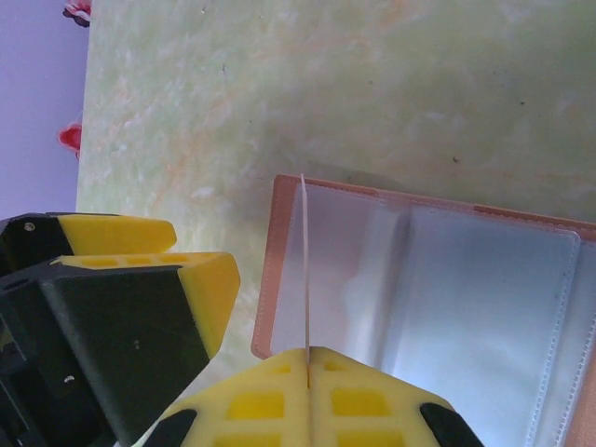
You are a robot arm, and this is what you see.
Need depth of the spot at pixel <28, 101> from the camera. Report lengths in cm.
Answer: Around 48.5 centimeters.
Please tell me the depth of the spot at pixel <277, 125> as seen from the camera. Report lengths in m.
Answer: Looks like 0.220 meters.
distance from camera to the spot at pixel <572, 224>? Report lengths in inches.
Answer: That's 4.8 inches.
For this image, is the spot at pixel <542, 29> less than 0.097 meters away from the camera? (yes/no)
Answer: no
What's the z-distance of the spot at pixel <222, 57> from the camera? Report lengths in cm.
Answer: Roughly 26.0 centimeters.
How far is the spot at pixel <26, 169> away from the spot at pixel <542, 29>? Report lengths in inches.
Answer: Best guess: 23.3 inches.
